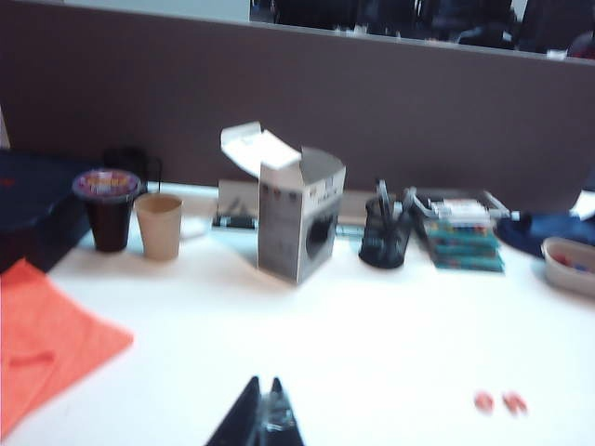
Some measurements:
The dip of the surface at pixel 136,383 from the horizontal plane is 0°.
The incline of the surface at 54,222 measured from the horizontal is 90°.
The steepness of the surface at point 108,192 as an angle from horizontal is 10°.
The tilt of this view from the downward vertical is 62°.
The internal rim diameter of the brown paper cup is 2.4 inches.
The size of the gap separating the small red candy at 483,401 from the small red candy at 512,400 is 0.6 inches.
